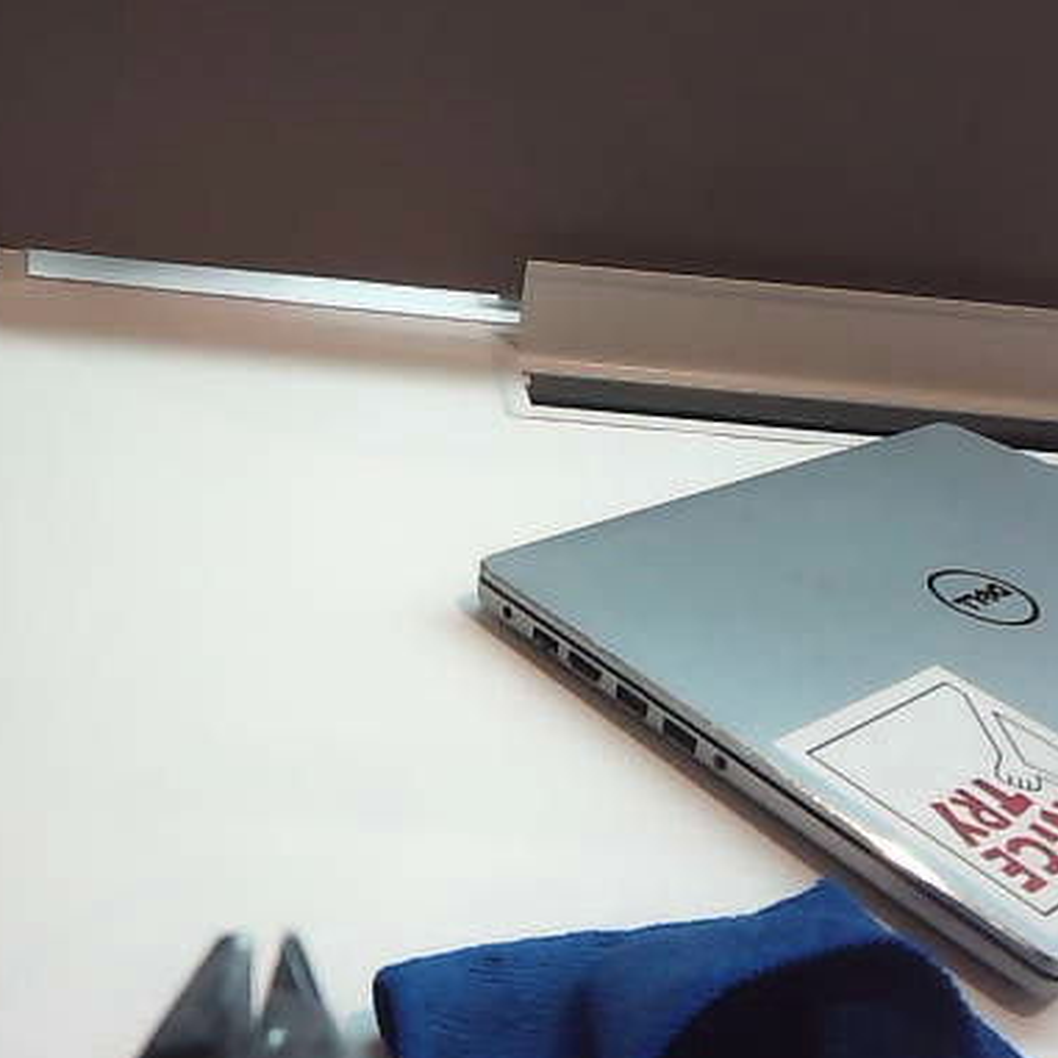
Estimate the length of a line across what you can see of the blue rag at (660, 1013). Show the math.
Physical span ≈ 12.1 cm
Opposite edges: (379, 1013), (970, 1013)
Span in the image = 970 - 379 = 591 px
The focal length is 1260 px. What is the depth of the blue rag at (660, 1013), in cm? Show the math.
Distance = focal length * physical span / span in the image = 1260 * 12.1 / 591 = 25.8 cm
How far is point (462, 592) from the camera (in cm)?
48.8
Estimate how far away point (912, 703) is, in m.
0.411
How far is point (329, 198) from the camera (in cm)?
74.8
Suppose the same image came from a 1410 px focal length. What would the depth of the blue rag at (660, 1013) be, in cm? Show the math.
Distance = focal length * physical span / span in the image = 1410 * 12.1 / 591 = 28.9 cm
